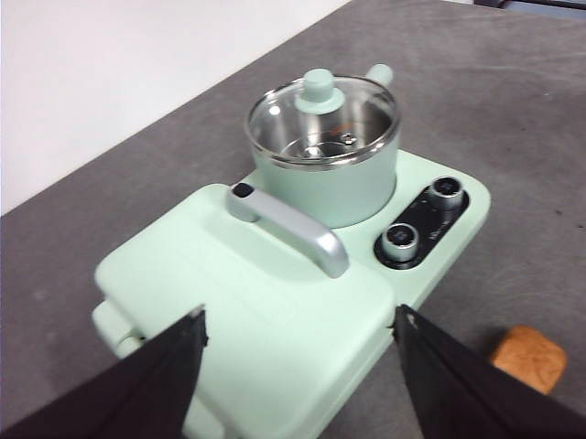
side offset from the fingertips to the flat green griddle cover located at (276, 312) - Left 0.8 inches.
remaining stroke from the gripper tips to the flat green griddle cover located at (276, 312) - 7.3 inches.
